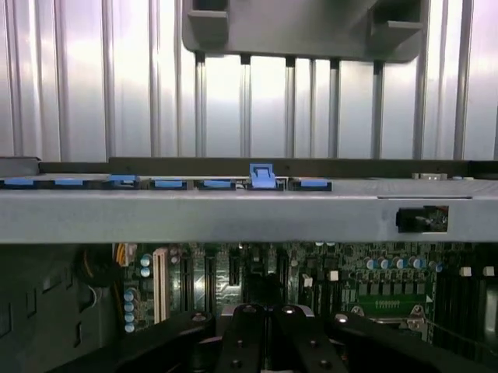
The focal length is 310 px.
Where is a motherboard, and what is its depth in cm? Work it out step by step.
Pixel: (383, 281)
Edges: (124, 291), (435, 291)
Size in the image = 435 − 124 = 311 px
Physical size ≈ 27.2 cm
Distance = focal length × physical size / size in the image = 310 × 27.2 / 311 = 27.1 cm
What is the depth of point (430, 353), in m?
0.080
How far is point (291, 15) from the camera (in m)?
0.262
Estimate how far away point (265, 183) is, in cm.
13.5
